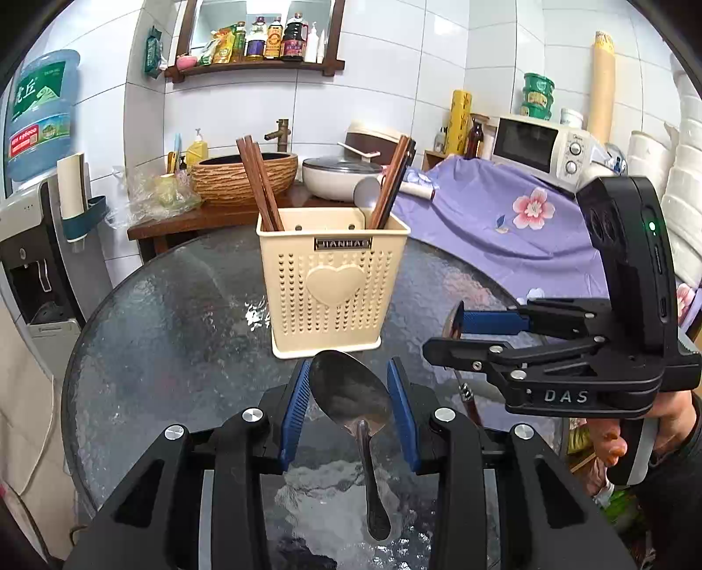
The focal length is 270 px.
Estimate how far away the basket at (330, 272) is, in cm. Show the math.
Physical span ≈ 13.1 cm
Edges: (266, 286), (397, 270)
Apparent span = sqrt((397 - 266)^2 + (286 - 270)^2) = 132 px
Distance from the camera = focal length * physical span / apparent span = 270 * 13.1 / 132 = 26.8 cm
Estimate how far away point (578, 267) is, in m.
0.552
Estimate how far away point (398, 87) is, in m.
1.017
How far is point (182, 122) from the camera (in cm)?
81.2
